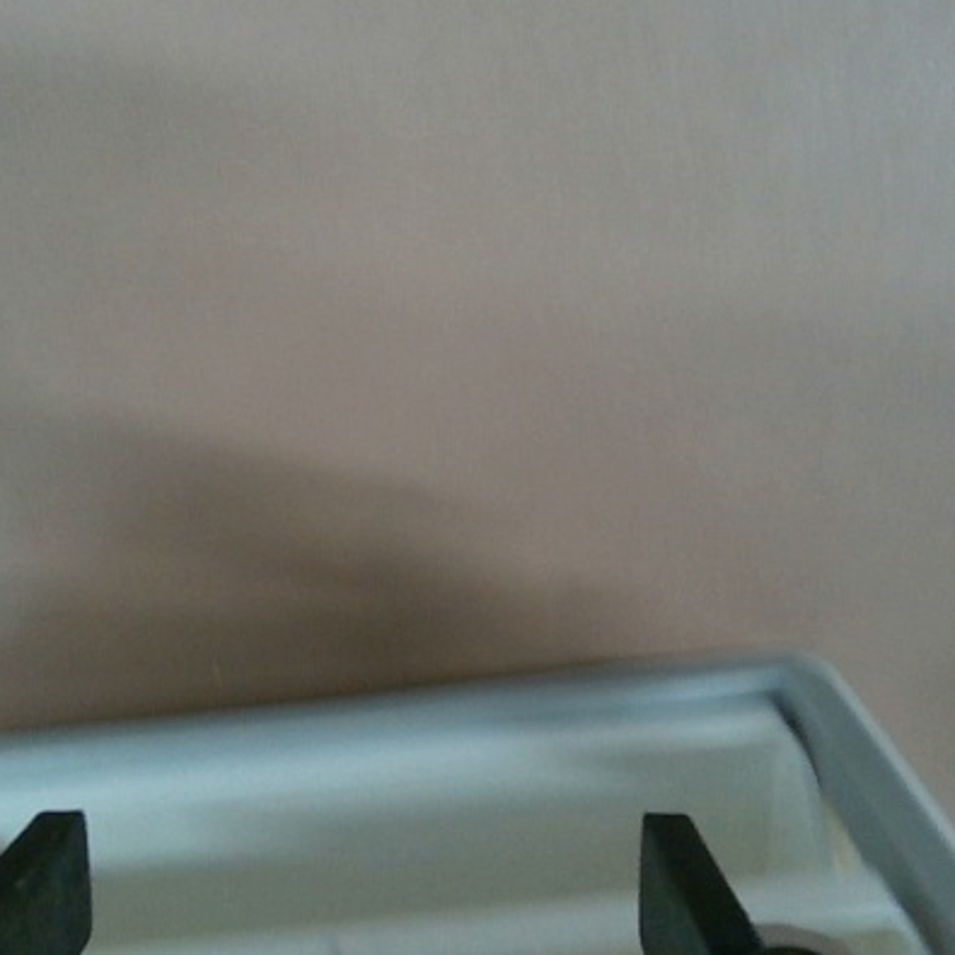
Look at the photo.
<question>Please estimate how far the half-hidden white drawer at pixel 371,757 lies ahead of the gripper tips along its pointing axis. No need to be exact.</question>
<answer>4 inches</answer>
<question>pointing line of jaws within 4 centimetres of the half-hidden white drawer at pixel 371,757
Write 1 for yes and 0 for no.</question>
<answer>1</answer>
